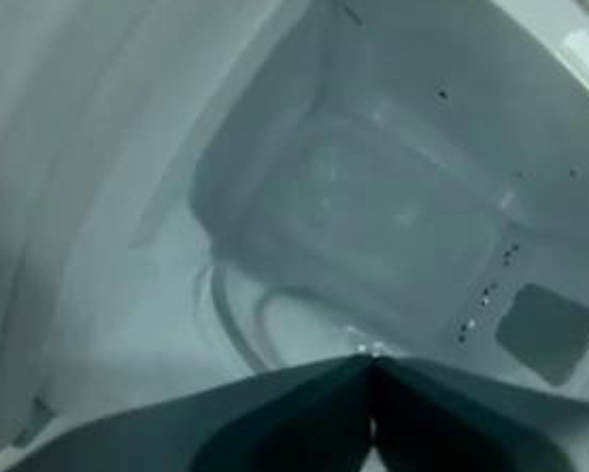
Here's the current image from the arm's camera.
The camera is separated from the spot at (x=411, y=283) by 354 mm.
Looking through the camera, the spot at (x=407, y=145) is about 312 mm away.
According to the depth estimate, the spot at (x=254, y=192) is 338 mm from the camera.
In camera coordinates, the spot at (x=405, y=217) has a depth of 341 mm.
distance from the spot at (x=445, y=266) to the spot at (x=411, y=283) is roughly 45 mm
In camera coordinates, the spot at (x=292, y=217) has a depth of 350 mm.
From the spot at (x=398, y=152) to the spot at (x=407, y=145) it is 12 mm.
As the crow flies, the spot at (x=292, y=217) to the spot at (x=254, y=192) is 49 mm.
